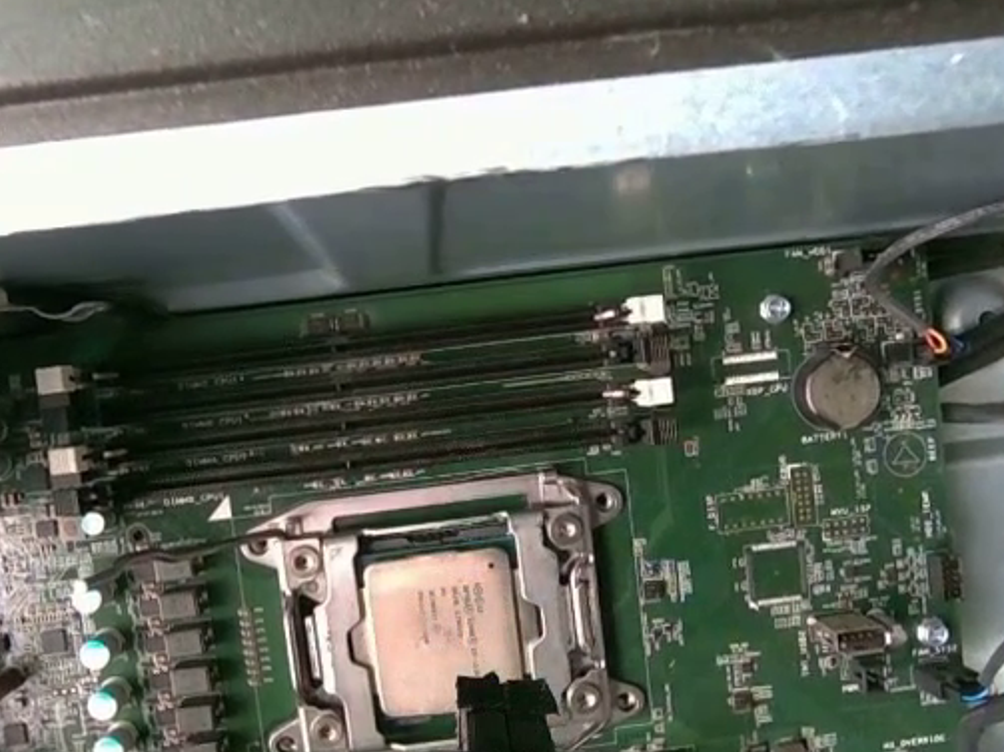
What's the actual width across the coin battery? Give it in cm. The width of the coin battery is 2 cm.
what depth is the coin battery at
Give it in cm. From the lens, the coin battery is about 21 cm away.
What depth does the camera see the cpu cover at? Give it in cm. In camera coordinates, the cpu cover has a depth of 21 cm.
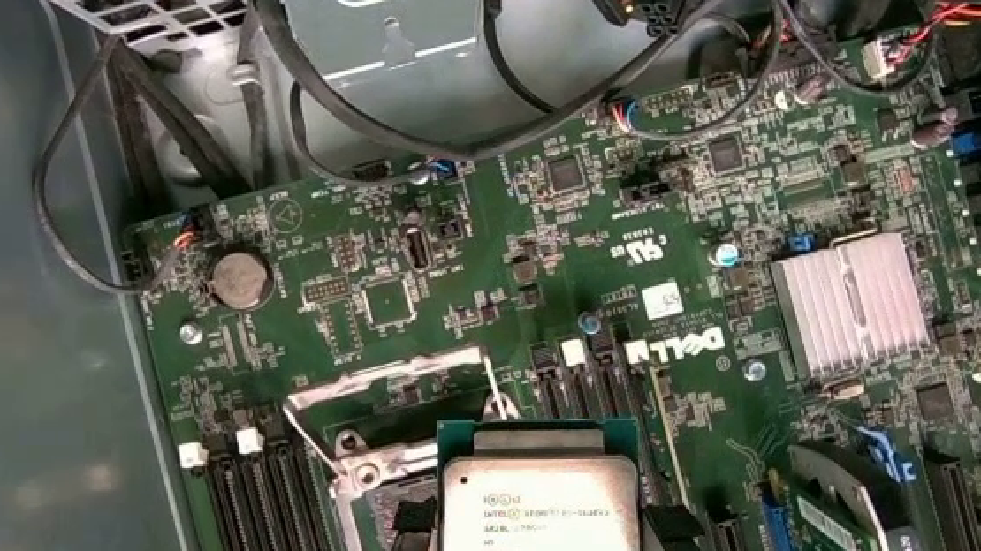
What's the actual width across the finned heatsink? Give it in cm. The width of the finned heatsink is 5 cm.
what depth is the finned heatsink at
Give it in cm. From the lens, the finned heatsink is about 24 cm away.
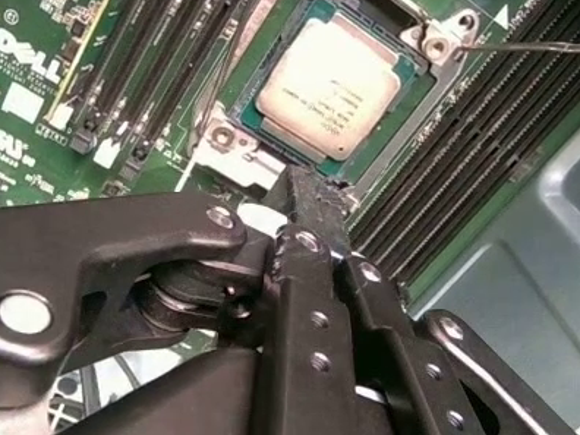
What's the actual width across the cpu? Give it in cm. The width of the cpu is 4 cm.
what depth is the cpu at
Give it in cm. From the lens, the cpu is about 21 cm away.
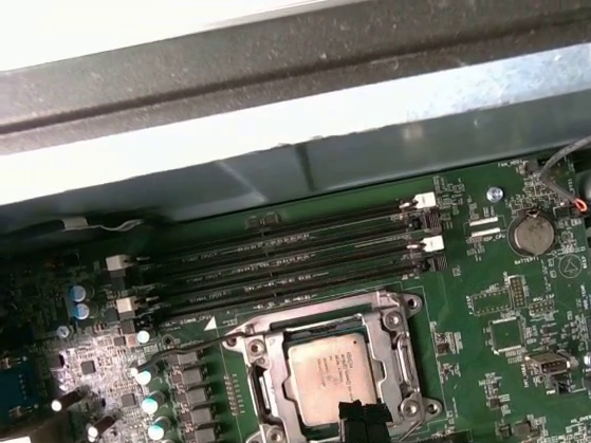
what depth is the silvery cpu cover at
Give it in cm. From the lens, the silvery cpu cover is about 21 cm away.
